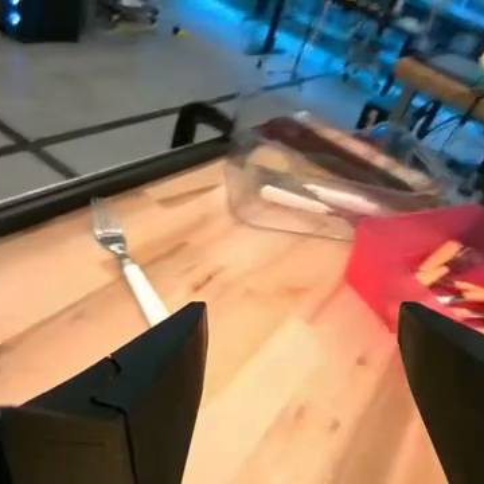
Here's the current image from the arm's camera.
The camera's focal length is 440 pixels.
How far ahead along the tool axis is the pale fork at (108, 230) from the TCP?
0.293 m
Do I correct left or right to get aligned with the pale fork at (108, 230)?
left
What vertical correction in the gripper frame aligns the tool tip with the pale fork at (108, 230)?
down: 0.070 m
